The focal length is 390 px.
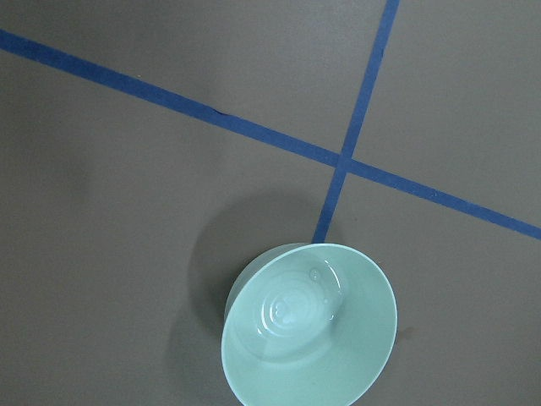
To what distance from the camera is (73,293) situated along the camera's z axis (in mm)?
240

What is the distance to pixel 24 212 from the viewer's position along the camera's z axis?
0.736 ft

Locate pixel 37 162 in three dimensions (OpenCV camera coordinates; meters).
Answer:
(-0.132, -0.024, 0.223)

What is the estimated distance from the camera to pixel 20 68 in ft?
0.70

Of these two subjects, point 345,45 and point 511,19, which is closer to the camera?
point 345,45

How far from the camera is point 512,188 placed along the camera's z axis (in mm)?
334

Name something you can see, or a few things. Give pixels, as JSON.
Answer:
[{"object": "water", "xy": [297, 309]}]

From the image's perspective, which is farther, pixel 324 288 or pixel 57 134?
pixel 324 288

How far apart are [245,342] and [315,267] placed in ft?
0.23

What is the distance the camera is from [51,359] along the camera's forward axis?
242 millimetres

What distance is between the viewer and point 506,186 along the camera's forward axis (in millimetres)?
332

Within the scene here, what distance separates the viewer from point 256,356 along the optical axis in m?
0.28

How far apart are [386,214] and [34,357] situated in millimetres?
256

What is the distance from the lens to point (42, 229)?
229 mm

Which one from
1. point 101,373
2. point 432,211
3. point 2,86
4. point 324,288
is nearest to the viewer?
point 2,86

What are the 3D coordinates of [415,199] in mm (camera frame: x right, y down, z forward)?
(113, -4, 306)

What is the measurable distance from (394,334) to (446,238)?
10.4 cm
